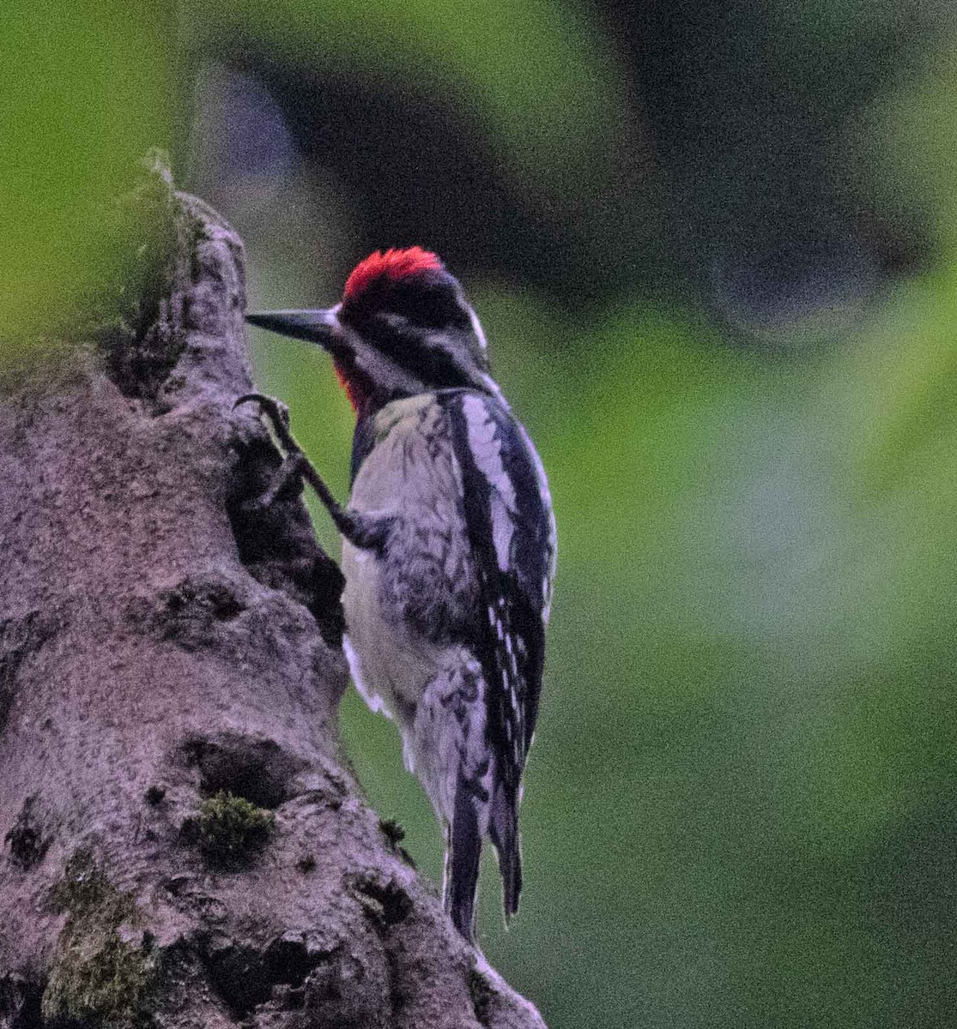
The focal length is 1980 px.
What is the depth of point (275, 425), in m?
0.429
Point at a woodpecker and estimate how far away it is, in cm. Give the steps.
Position in the image: (438, 550)
Edges: (391, 252), (505, 916)
Apparent span = sqrt((505 - 391)^2 + (916 - 252)^2) = 674 px
Actual span ≈ 18.5 cm
Distance = focal length * actual span / apparent span = 1980 * 18.5 / 674 = 54.3 cm
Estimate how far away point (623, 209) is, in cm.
49.3
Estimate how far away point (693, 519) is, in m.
0.389
